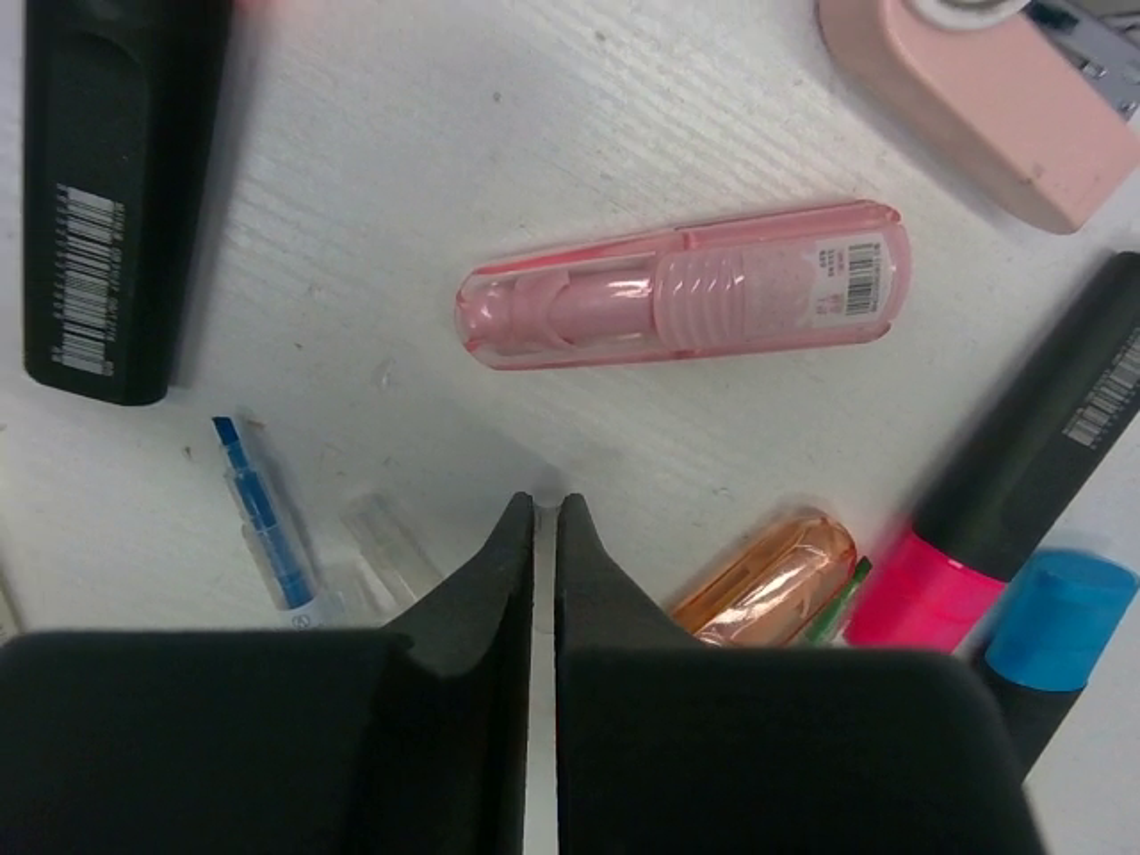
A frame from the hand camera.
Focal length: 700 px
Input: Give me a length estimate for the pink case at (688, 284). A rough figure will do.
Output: Based on the photo, the length of the pink case at (688, 284) is estimated at 8 cm.
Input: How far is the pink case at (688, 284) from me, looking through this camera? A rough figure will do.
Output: The pink case at (688, 284) appears at a camera distance of 13 cm.
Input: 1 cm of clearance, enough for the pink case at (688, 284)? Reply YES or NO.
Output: NO
